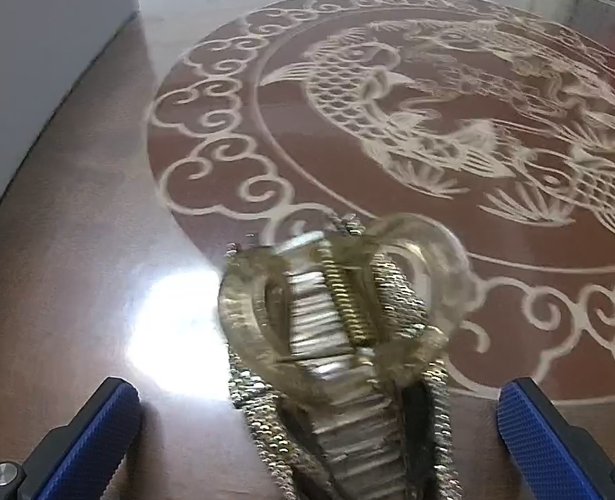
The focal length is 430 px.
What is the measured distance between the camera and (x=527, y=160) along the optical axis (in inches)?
7.11

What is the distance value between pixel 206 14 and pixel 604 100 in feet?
0.979

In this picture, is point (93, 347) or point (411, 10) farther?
point (411, 10)

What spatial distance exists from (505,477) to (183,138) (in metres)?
0.193

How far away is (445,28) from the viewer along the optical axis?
0.882ft

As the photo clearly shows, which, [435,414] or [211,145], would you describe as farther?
[211,145]

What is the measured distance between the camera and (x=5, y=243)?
0.527ft

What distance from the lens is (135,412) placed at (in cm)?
11.1

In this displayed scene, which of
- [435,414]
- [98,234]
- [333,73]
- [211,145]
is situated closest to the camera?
[435,414]

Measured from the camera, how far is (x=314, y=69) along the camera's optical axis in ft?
0.751

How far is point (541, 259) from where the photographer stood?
147 mm

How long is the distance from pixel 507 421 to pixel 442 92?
176 mm

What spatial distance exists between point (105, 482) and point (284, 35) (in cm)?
26.9

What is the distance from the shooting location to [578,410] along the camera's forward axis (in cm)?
11.1

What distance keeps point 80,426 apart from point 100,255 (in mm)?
85

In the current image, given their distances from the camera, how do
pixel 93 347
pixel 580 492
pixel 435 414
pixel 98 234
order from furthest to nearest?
pixel 98 234 > pixel 93 347 > pixel 435 414 > pixel 580 492

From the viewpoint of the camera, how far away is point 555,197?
0.166 metres

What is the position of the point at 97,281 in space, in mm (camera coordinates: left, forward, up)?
(80, 147, -12)

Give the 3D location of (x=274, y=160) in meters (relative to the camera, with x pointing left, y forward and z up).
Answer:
(0.014, 0.182, 0.039)

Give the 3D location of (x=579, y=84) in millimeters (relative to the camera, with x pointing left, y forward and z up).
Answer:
(-183, 229, 112)

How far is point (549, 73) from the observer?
23.4cm

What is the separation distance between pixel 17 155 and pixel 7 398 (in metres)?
0.135
